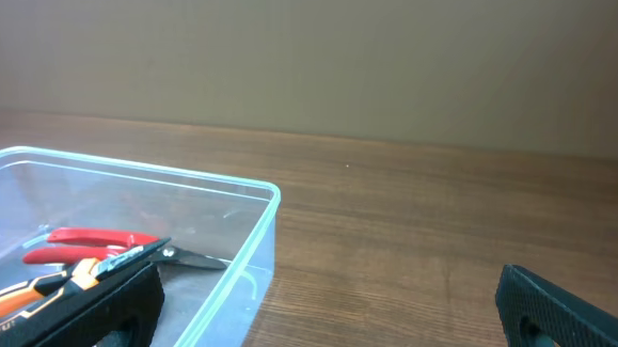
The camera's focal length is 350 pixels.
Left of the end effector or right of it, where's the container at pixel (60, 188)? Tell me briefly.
Confirmed: left.

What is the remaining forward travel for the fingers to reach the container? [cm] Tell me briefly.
24.7 cm in the pointing direction.

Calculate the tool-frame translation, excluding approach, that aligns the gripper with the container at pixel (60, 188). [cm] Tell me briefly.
Shift 29.4 cm to the left and 11.7 cm down.

